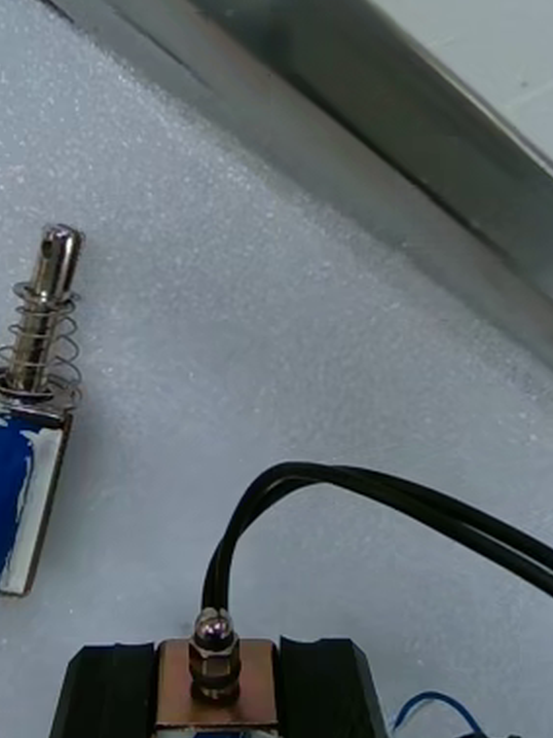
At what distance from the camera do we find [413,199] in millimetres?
91

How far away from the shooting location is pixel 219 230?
0.112 m

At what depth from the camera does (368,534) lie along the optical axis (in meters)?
0.134

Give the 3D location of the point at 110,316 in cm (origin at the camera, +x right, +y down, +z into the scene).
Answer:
(-2.5, -0.8, 11.4)

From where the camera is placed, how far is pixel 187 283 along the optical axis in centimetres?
11.4

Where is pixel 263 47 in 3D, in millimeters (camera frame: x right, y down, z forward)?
(-1, -34, 80)

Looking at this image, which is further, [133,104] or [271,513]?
[271,513]

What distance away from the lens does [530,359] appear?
128mm

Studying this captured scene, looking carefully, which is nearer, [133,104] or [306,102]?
[306,102]

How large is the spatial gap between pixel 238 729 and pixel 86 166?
2.98 inches

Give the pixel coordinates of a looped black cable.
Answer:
(415, 499)

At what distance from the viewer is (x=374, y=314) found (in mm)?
121

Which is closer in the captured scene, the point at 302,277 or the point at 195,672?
the point at 195,672

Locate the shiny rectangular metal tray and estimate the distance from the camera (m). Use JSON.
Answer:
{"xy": [357, 119], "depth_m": 0.084}

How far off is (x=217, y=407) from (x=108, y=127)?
0.151 ft

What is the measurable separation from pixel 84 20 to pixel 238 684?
8.8 centimetres

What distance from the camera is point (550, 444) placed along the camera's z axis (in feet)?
0.440

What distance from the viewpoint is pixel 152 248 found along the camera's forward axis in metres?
0.112

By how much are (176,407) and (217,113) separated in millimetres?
45
